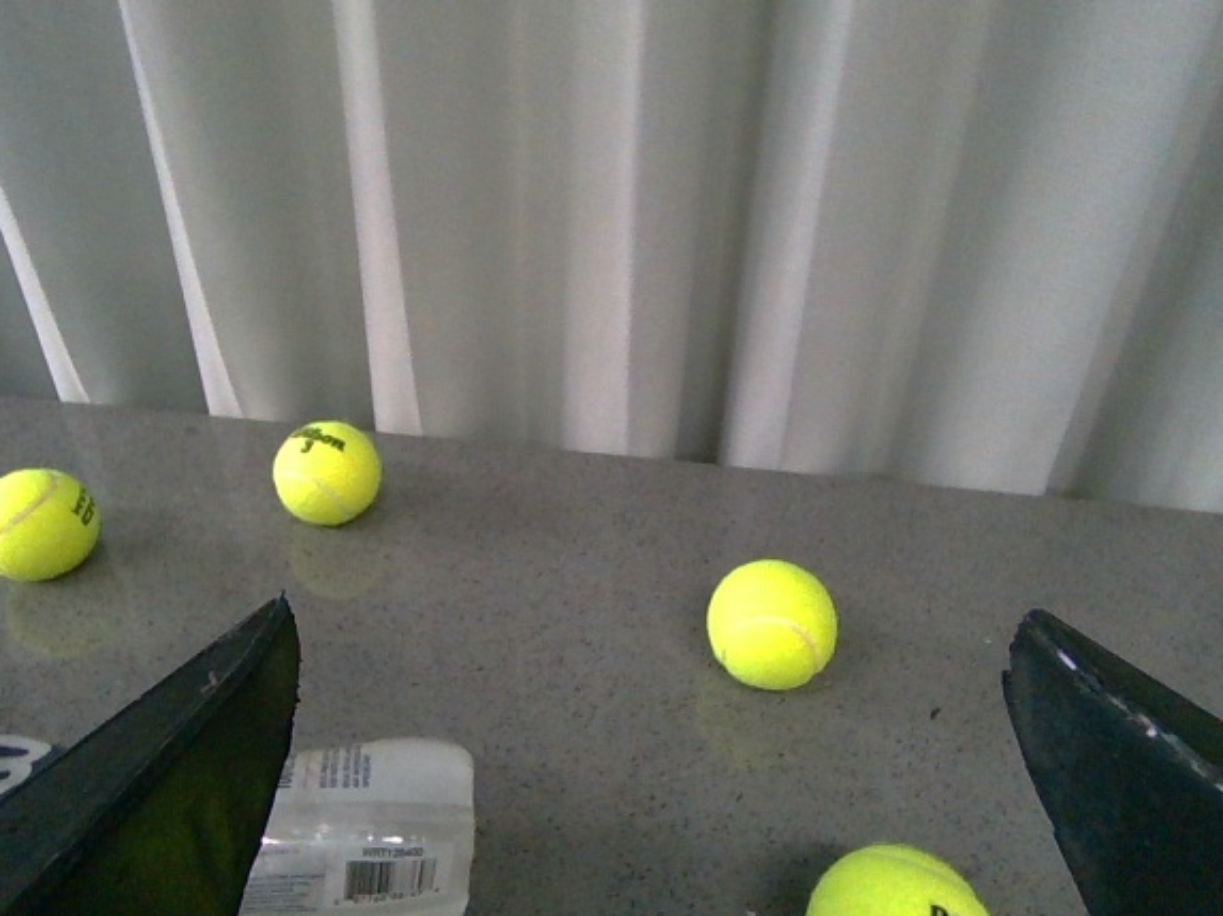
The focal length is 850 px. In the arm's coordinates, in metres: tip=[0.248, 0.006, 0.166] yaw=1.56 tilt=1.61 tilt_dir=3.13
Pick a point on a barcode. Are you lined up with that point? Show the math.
Barcode: at (391, 878)
Spot straight below the gripper: below the image
Offset right in the image ≈ -0.074 m
Offset up in the image ≈ 0.115 m
Image right, in the arm's axes = (cos(yaw), sin(yaw)) = (cos(1.56), sin(1.56)) = (0.011, 1.000)
Image up, in the arm's axes = (-sin(yaw), cos(yaw)) = (-1.000, 0.011)
Move = offset right × image right + offset up × image up = -0.074 × (0.011, 1.000) + 0.115 × (-1.000, 0.011) = (-0.116, -0.073) m
Target = tip + move = (0.248, 0.006) + (-0.116, -0.073) = (0.132, -0.067) m
Distance to move = √((-0.116)² + (-0.073)²) = 0.137 m
Lined up (within 0.02 m)? 0.137 ≥ 0.02, so no
